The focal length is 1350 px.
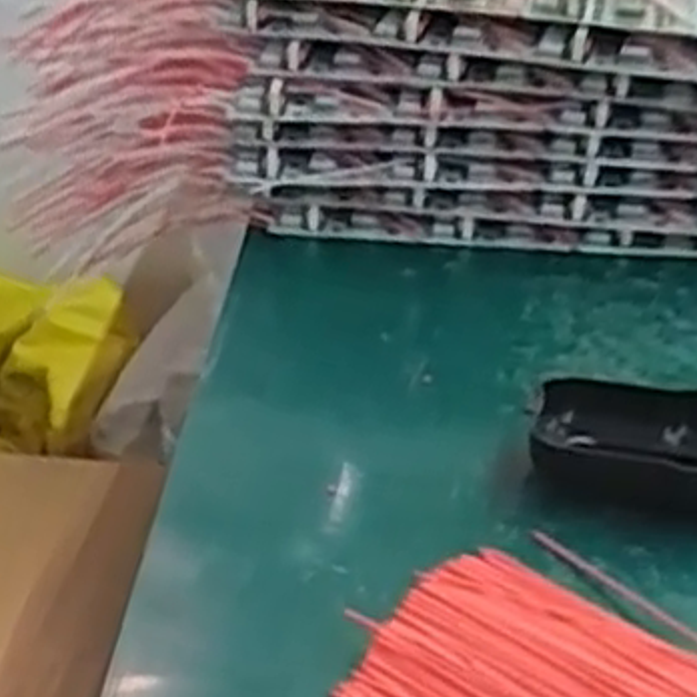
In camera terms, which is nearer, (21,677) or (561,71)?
(561,71)

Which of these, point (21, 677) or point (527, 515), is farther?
point (21, 677)

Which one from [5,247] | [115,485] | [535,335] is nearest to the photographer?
[535,335]

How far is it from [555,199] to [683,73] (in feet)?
0.250

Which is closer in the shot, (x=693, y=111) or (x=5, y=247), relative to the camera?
(x=693, y=111)

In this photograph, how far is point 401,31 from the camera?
622mm

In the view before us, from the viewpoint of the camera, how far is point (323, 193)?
64.8 cm

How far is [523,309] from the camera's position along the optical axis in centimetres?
60.3

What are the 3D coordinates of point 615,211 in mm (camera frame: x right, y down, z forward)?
(121, -61, 640)

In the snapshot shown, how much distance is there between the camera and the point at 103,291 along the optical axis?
1355mm

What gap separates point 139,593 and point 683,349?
0.871 ft

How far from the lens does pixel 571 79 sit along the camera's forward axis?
60.4cm

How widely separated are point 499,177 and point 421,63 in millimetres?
64

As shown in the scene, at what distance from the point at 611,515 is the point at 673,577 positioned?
32 millimetres

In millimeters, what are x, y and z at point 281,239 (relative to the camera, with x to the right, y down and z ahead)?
(-33, -53, 672)

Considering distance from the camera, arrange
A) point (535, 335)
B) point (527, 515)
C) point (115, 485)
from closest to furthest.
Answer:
point (527, 515), point (535, 335), point (115, 485)

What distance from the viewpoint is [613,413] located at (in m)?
0.497

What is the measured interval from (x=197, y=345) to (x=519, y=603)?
36.35 inches

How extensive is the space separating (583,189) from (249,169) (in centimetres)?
15.4

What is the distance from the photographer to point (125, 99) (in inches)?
27.25

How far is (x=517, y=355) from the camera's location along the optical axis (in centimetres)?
57.7

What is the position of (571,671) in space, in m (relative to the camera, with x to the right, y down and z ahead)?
(0.064, 0.092, 0.382)

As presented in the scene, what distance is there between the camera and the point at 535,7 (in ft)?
2.021
